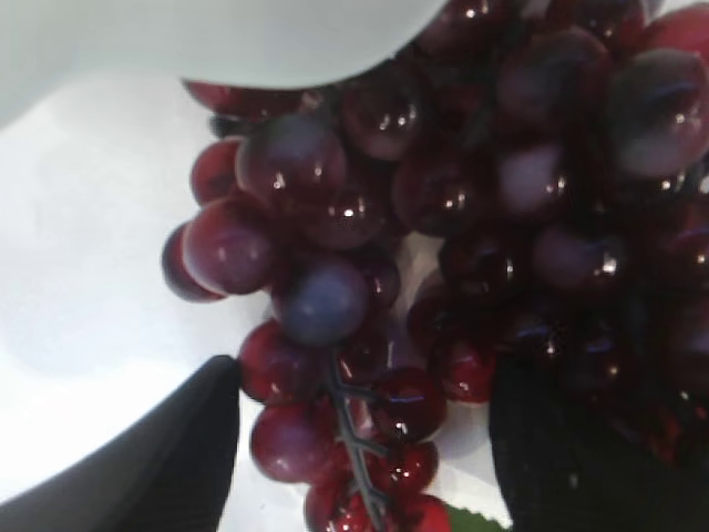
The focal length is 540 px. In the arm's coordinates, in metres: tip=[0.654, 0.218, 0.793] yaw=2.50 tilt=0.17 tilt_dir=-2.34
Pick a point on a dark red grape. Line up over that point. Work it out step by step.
Dark red grape: at (233, 254)
Where the gripper would land: (365, 391)
Error right in the image ≈ -0.024 m
Error up in the image ≈ 0.035 m
Image right, in the arm's axes = (cos(yaw), sin(yaw)) = (cos(2.50), sin(2.50)) = (-0.801, 0.598)
Image up, in the arm's axes = (-sin(yaw), cos(yaw)) = (-0.598, -0.801)
Move = error right * image right + error up * image up = -0.024 * (-0.801, 0.598) + 0.035 * (-0.598, -0.801) = (-0.002, -0.042) m
Goal = tip + move = (0.654, 0.218) + (-0.002, -0.042) = (0.652, 0.176) m
Distance to move = sqrt((-0.002)^2 + (-0.042)^2) = 0.042 m
Already lined up (within 0.02 m)? 0.042 >= 0.02, so no
